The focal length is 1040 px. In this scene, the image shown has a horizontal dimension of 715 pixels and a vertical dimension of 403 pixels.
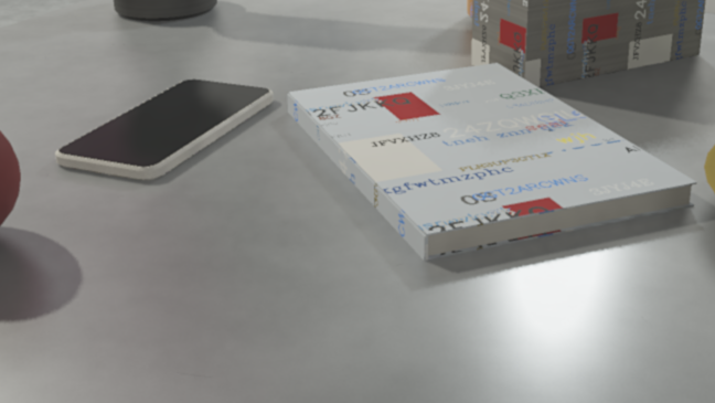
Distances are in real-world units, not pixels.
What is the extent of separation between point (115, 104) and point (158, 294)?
10.55 inches

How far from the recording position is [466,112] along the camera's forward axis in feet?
2.072

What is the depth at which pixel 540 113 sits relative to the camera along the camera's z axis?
0.627m

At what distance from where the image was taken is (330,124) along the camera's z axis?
61.8 cm

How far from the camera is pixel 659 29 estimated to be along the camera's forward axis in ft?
2.432

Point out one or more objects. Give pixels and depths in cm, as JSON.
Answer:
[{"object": "book", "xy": [482, 159], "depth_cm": 56.4}, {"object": "phone", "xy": [164, 129], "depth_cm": 63.2}]

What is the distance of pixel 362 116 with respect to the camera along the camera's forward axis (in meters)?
0.629

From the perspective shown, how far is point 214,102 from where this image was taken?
0.676 meters

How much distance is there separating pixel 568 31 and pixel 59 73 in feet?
1.212

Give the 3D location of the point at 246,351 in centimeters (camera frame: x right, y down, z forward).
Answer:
(-4.5, 6.1, 42.3)

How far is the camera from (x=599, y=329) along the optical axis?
0.432 metres

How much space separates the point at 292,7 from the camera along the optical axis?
927 mm

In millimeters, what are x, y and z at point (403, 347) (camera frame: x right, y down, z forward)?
(19, 59, 423)

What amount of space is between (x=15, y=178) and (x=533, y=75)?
14.00 inches
